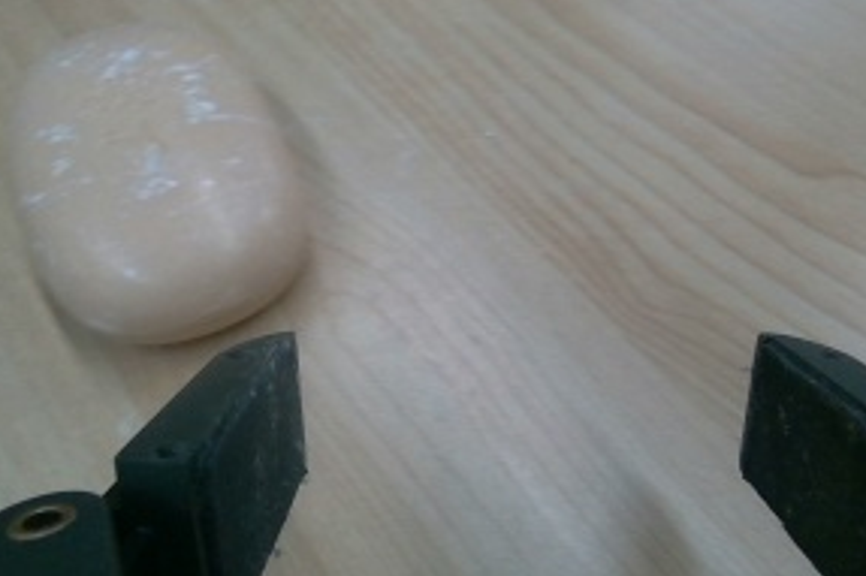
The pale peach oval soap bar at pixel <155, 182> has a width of 2.1 in.
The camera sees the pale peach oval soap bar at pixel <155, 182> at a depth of 5.1 in.
